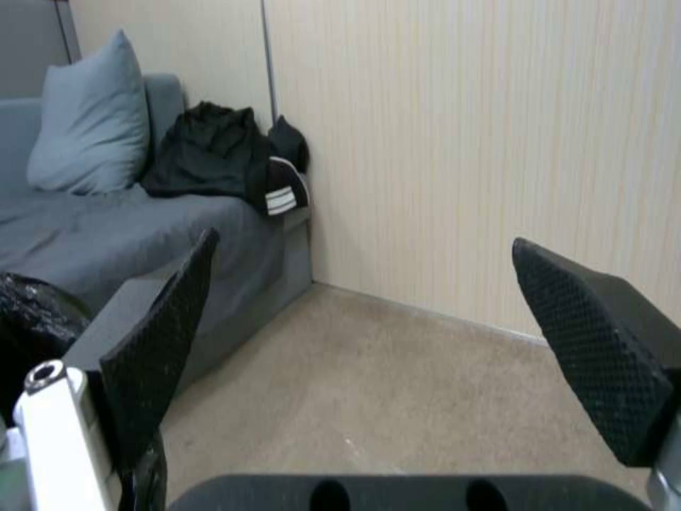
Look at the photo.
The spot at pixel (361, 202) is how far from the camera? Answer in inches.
37.6 in

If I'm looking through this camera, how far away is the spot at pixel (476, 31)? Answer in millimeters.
706 mm

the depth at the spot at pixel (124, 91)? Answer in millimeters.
1080 mm

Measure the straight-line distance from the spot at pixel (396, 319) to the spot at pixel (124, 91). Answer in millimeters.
985 mm

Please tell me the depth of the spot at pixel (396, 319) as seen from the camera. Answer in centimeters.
91.8 cm

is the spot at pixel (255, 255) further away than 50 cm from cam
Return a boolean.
true

